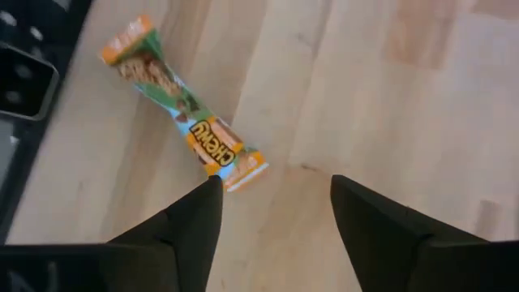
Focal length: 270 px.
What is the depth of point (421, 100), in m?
0.185
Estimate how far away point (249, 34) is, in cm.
20.2
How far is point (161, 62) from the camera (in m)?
0.177
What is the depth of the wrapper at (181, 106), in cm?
18.4
